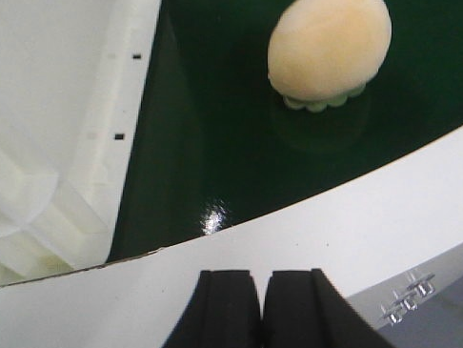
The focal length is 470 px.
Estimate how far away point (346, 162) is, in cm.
35.1
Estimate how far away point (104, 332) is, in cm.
25.5
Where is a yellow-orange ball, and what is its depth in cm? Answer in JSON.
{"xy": [329, 37], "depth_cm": 32.1}
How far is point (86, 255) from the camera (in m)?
0.285
